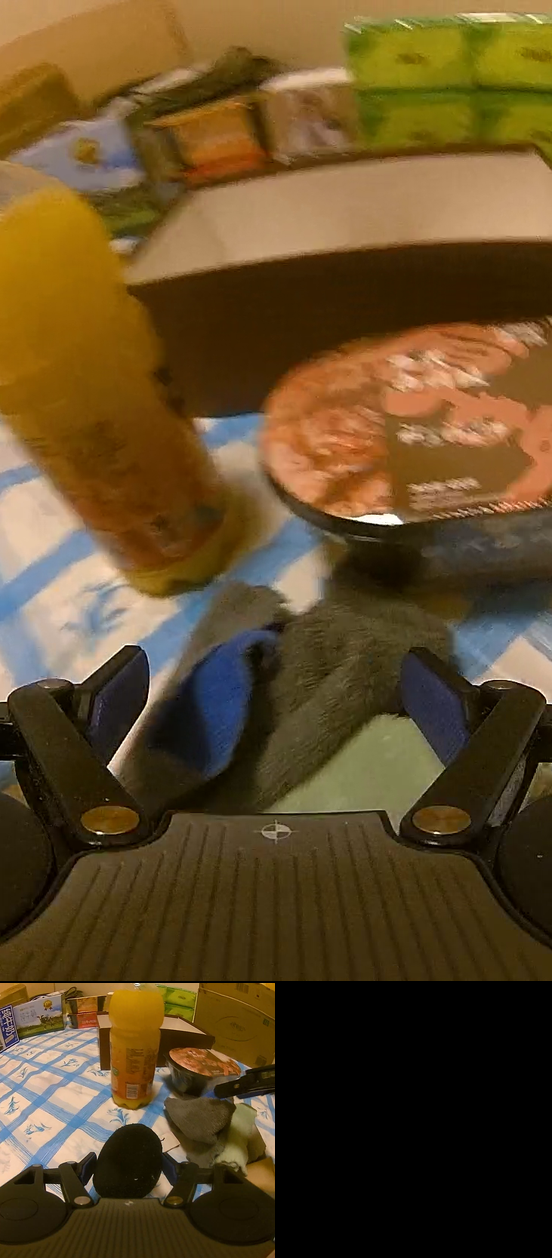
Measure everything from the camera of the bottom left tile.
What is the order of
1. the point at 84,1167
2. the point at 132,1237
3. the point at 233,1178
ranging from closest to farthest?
1. the point at 132,1237
2. the point at 233,1178
3. the point at 84,1167

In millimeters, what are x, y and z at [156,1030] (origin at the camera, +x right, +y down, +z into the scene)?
(31, -140, 217)

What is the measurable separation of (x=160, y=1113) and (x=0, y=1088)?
44.8 centimetres

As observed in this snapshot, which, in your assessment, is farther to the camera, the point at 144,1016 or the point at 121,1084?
the point at 121,1084

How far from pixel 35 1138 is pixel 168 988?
714 millimetres

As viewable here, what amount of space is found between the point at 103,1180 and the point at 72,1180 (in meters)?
0.047

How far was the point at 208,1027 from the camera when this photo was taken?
55.2 centimetres

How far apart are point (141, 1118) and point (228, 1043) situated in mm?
577

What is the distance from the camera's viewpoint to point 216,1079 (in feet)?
0.960

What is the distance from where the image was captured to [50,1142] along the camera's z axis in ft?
0.795

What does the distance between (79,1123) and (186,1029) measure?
0.525 meters

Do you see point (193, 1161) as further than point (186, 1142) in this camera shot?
No

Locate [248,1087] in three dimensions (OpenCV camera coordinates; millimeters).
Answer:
(121, -35, 138)

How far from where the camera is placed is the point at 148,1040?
222 mm

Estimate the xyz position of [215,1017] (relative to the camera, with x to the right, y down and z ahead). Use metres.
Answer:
(0.336, -0.431, 0.504)

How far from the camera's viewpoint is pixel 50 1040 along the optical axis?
0.554 meters

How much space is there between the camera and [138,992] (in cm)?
16.9

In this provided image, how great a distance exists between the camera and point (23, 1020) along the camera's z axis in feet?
1.722

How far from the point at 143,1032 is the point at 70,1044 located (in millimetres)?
437

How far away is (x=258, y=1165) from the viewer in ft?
0.620

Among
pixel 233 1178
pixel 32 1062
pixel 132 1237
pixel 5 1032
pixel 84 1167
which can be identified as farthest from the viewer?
pixel 5 1032

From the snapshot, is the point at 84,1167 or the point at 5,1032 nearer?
the point at 84,1167

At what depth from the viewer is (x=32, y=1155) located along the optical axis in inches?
8.60
